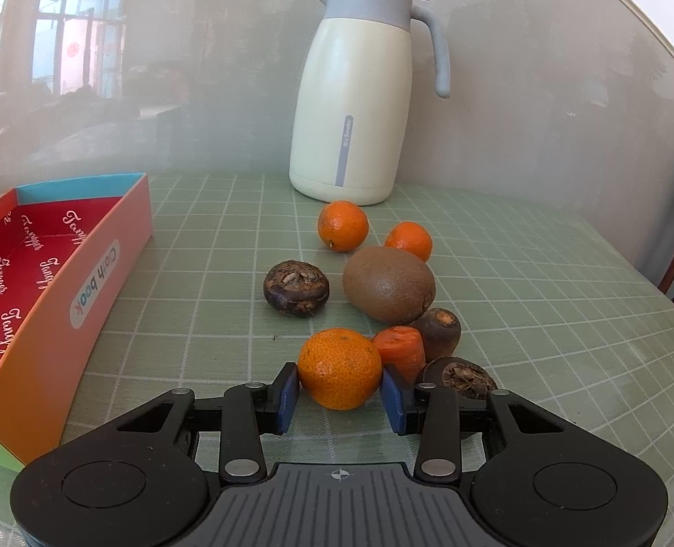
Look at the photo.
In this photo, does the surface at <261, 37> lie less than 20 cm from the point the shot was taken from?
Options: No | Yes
No
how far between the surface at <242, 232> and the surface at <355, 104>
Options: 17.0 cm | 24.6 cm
17.0 cm
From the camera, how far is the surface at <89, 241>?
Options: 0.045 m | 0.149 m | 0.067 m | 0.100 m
0.149 m
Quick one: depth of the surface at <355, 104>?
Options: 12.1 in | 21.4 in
12.1 in
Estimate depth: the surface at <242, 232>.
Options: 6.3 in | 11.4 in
11.4 in
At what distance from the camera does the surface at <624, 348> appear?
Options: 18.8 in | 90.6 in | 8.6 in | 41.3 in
8.6 in
